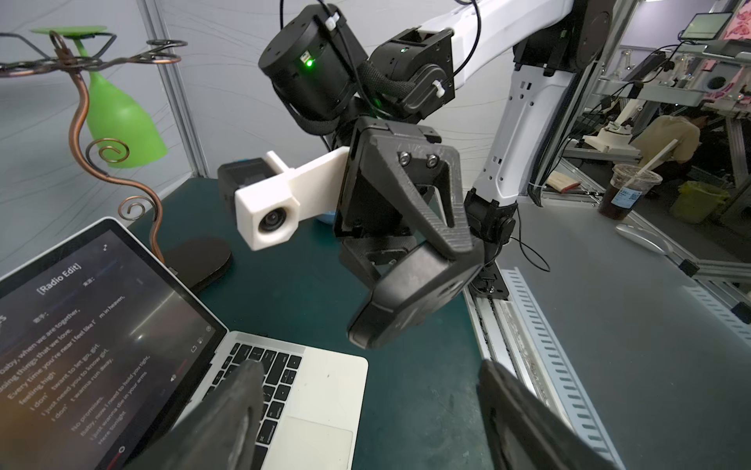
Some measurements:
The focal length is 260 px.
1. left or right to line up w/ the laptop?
left
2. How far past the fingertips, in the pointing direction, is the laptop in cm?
approximately 12.9 cm
